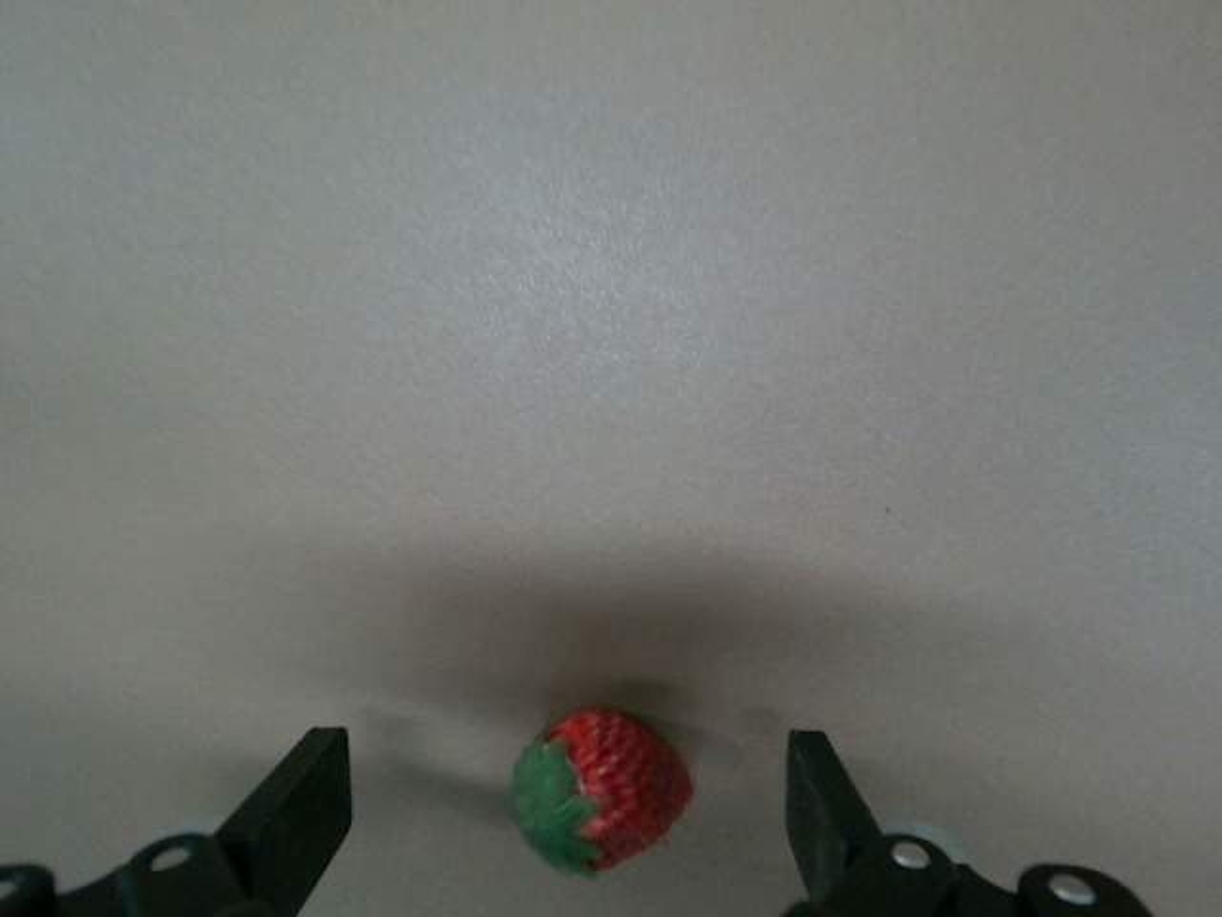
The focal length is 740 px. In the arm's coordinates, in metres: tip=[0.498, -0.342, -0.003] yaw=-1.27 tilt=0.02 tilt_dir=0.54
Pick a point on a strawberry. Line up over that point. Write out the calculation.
Strawberry: pixel (602, 788)
Where the gripper would land: (570, 746)
Error right in the picture: about 0.008 m
Error up in the picture: about -0.002 m
Picture right, in the arm's axes = (cos(yaw), sin(yaw)) = (cos(-1.27), sin(-1.27)) = (0.296, -0.955)
Picture up, in the arm's axes = (-sin(yaw), cos(yaw)) = (0.955, 0.296)
Move = error right * picture right + error up * picture up = 0.008 * (0.296, -0.955) + (-0.002) * (0.955, 0.296) = (0.000, -0.008) m
Target = tip + move = (0.498, -0.342) + (0.000, -0.008) = (0.498, -0.350) m
Length of the move = sqrt(0.000^2 + (-0.008)^2) = 0.008 m
Lined up before the move (within 0.02 m)? 0.008 < 0.02, so yes
